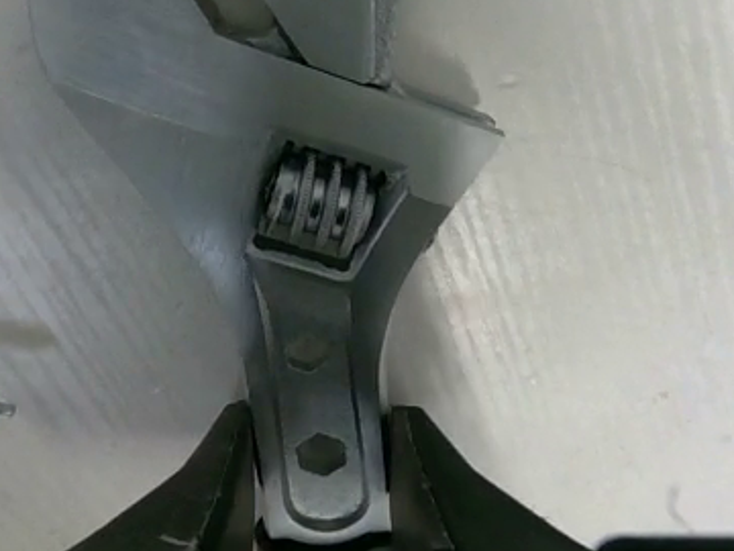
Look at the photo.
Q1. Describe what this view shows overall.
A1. A metal adjustable wrench is held between two dark gripper fingers at the bottom of the view. Its head, with a ridged adjusting screw, points toward the top. Behind it is a pale surface with light streaks and a few small marks.

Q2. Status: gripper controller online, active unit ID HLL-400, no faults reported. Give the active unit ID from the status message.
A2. HLL-400

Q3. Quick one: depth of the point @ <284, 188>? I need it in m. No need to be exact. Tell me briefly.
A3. Around 0.11 metres.

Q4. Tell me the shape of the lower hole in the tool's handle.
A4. It is hexagonal.

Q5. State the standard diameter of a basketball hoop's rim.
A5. A standard basketball rim is 18 inches (about 46 cm) in diameter.

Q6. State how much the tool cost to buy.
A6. Can't tell from the photo.

